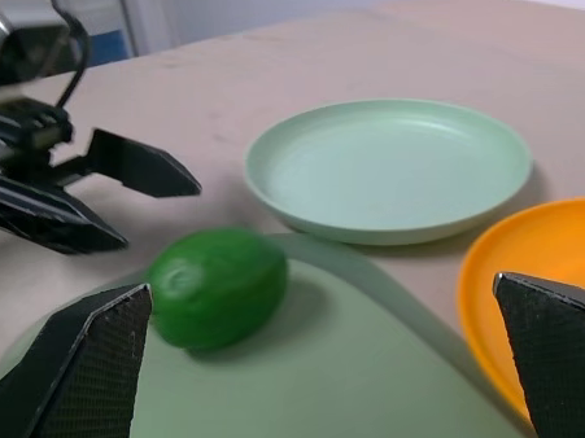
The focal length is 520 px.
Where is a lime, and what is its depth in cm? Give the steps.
Pixel: (218, 288)
Edges: (212, 230), (227, 346)
Size in the image = sqrt((227 - 212)**2 + (346 - 230)**2) = 117 px
Actual size ~ 5.5 cm
Distance = focal length * actual size / size in the image = 520 * 5.5 / 117 = 24.4 cm
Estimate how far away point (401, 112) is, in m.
0.437
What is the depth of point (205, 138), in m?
0.475
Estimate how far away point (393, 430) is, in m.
0.211
